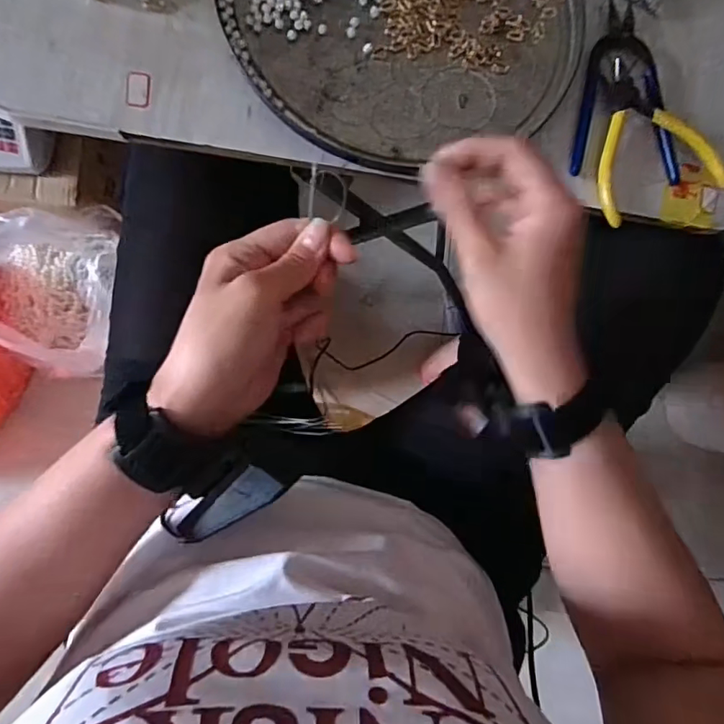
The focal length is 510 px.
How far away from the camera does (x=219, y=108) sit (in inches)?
13.30

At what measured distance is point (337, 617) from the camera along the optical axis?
0.250 metres

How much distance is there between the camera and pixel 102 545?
27.4 centimetres

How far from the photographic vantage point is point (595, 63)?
37.1 cm

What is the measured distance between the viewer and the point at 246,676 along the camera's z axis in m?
0.175

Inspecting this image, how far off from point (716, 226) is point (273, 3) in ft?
1.227

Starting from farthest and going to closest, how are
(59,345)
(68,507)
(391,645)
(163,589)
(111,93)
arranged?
(59,345) > (111,93) > (163,589) > (68,507) > (391,645)

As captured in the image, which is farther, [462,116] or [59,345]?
[59,345]

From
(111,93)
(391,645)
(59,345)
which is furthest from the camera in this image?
(59,345)

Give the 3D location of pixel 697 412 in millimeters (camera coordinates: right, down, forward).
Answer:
(583, 85, 861)

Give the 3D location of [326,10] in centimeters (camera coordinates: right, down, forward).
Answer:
(-2.4, -24.9, 34.9)

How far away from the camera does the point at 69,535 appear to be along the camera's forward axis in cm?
25.8

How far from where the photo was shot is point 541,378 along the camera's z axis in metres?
0.259

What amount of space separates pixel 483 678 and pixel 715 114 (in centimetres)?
46.2

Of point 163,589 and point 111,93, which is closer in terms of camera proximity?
point 163,589

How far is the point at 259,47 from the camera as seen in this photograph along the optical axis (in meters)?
0.342

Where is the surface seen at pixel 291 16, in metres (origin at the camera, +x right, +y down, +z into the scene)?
(-0.048, -0.240, 0.344)

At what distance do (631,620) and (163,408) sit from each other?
270 millimetres

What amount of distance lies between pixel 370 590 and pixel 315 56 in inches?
13.71

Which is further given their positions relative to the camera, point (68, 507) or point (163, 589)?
point (163, 589)

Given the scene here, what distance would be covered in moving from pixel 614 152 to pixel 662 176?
4.7 cm

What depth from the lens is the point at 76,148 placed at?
65.8 centimetres

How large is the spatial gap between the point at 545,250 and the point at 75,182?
65.6 centimetres
